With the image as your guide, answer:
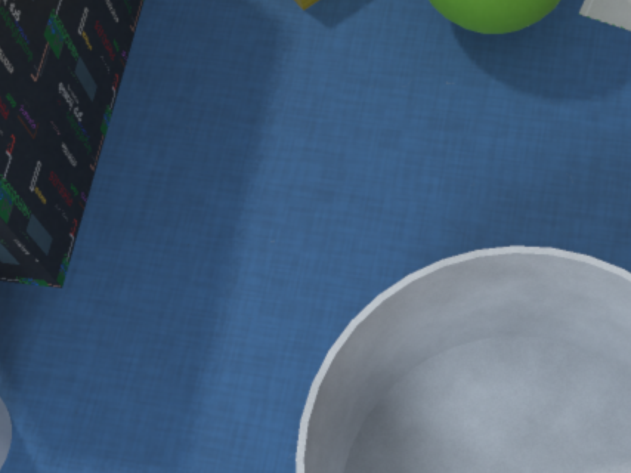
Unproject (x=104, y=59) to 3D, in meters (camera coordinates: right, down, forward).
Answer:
(-0.106, -0.089, 0.615)

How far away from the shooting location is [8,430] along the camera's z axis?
564 mm

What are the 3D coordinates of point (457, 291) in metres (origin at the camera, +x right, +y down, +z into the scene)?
(0.059, 0.023, 0.496)

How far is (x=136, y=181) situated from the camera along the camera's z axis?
616mm

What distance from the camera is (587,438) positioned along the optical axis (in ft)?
1.72

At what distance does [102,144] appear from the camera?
626mm

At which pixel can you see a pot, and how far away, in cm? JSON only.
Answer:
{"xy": [540, 460], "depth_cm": 52.4}

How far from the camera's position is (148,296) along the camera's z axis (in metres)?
0.59

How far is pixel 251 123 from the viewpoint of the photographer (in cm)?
62.1

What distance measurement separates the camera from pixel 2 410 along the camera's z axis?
22.17 inches

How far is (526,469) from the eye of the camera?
523mm
